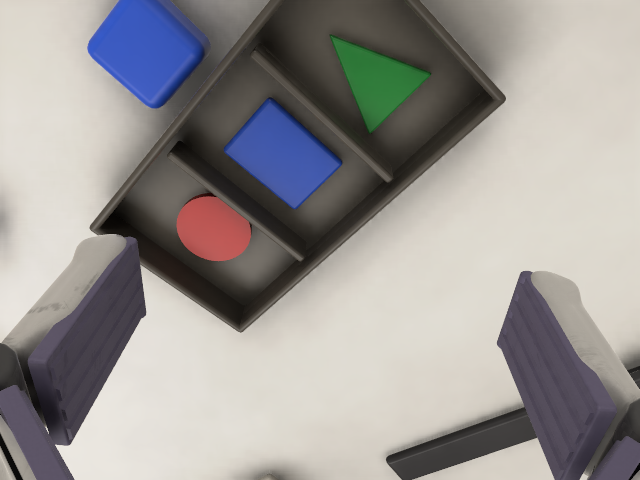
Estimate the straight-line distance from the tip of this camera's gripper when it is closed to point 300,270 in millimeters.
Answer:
55

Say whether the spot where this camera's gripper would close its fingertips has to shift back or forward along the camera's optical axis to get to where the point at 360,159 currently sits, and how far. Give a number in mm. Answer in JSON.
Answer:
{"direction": "forward", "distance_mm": 44}

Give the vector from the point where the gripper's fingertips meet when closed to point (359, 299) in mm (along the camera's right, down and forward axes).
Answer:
(15, 12, 83)

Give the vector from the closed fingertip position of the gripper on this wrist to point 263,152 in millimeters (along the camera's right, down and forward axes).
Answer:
(-21, -43, 40)

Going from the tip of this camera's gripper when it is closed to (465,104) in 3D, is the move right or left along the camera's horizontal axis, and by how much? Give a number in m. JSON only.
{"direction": "right", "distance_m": 0.046}

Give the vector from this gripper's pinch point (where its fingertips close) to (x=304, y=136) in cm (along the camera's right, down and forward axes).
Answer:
(-0.7, -4.8, 3.7)

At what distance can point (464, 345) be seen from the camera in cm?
22.9

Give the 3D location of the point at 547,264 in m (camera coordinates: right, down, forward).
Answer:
(0.091, 0.010, 0.206)

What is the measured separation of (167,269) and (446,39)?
126mm

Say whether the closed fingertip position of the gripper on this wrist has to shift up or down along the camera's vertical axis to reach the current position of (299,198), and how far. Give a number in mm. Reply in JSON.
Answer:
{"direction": "up", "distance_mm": 28}

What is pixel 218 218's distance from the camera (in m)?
0.190

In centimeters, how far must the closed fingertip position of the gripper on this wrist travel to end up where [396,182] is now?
5.4

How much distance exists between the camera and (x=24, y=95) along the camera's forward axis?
0.585 ft

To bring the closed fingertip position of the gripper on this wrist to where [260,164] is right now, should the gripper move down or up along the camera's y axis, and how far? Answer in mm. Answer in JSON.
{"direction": "up", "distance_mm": 40}

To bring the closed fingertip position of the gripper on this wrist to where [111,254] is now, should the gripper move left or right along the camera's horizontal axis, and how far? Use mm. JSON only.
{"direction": "left", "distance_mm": 50}

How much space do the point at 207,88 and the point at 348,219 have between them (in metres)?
0.066

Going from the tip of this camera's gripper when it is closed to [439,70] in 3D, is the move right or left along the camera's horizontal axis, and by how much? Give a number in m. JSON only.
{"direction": "right", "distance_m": 0.037}

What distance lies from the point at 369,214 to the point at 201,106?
67 mm

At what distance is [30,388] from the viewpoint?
100 millimetres

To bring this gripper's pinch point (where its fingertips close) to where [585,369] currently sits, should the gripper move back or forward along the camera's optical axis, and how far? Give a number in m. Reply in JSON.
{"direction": "back", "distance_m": 0.036}
